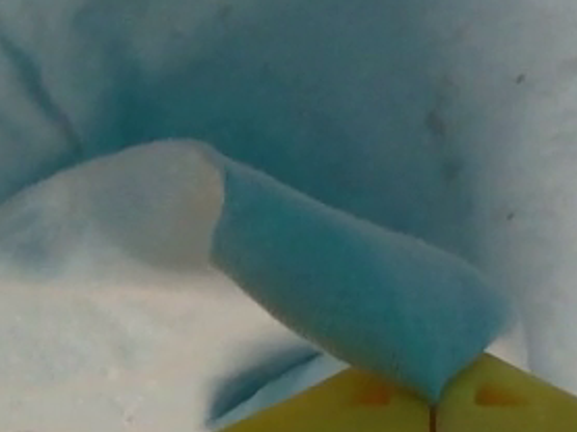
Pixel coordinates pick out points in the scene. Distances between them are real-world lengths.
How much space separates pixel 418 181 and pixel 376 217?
0.016m

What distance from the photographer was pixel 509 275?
24.7 cm

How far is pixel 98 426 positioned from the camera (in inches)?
9.20

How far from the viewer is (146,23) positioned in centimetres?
22.9

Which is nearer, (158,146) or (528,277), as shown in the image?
(158,146)

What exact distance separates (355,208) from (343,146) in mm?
19

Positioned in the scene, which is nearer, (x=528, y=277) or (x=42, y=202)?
(x=42, y=202)

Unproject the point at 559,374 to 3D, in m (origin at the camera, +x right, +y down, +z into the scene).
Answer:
(0.086, 0.051, 0.255)

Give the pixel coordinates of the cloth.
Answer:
(362,291)

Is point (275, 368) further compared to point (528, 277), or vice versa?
point (528, 277)

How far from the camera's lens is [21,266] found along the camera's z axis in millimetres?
213

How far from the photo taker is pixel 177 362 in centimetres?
22.2

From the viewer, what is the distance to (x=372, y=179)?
239mm

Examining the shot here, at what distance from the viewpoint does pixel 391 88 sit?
23.3 cm

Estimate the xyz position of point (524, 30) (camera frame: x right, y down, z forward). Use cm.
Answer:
(7.0, -5.5, 23.0)

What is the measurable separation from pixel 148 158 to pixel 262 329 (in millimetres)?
51

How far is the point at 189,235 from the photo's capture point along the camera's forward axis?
0.676 feet
